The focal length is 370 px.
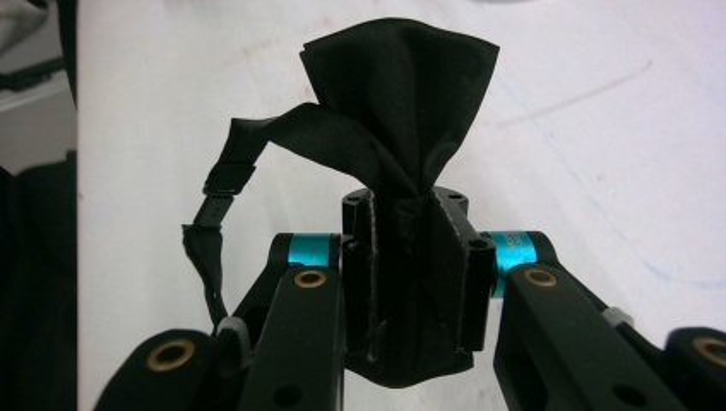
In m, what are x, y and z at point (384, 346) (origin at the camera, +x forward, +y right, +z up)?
(0.090, 0.005, -0.034)

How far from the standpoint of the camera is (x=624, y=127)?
0.228m

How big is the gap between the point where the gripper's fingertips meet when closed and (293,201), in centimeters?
13.3

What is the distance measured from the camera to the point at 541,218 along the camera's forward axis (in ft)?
0.688

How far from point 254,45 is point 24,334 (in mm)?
263

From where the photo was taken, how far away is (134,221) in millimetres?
242

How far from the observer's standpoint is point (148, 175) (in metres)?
0.257

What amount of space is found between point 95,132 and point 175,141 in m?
0.071

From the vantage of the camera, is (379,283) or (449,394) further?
(449,394)

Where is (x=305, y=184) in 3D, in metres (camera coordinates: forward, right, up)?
(0.238, -0.037, 0.013)

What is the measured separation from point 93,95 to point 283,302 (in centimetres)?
33.1

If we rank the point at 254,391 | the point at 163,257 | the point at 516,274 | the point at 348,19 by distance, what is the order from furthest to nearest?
1. the point at 348,19
2. the point at 163,257
3. the point at 516,274
4. the point at 254,391

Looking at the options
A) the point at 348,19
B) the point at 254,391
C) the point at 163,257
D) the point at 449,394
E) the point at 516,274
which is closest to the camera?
the point at 254,391

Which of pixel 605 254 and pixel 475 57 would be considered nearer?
pixel 475 57

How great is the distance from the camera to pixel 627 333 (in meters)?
0.062

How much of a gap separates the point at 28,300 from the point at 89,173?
9.7cm

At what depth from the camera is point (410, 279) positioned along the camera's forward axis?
0.287 ft

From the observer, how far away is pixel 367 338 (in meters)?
0.080

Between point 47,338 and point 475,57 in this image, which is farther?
point 47,338

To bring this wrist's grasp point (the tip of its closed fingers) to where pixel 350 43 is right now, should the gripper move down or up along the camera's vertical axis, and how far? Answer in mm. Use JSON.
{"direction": "up", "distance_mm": 39}

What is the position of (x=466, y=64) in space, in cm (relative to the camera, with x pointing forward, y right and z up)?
(7.8, 2.2, 3.0)

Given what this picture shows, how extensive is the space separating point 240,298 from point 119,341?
0.073 m

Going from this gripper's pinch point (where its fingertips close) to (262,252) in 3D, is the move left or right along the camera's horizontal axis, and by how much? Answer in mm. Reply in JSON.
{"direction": "left", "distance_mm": 68}

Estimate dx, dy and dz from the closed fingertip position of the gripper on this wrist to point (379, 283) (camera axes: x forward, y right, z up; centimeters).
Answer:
(-2.4, -0.5, -1.2)

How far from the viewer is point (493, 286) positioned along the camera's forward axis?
2.98 inches

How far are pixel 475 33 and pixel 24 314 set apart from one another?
0.378 metres

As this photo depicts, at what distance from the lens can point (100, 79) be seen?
1.010 feet
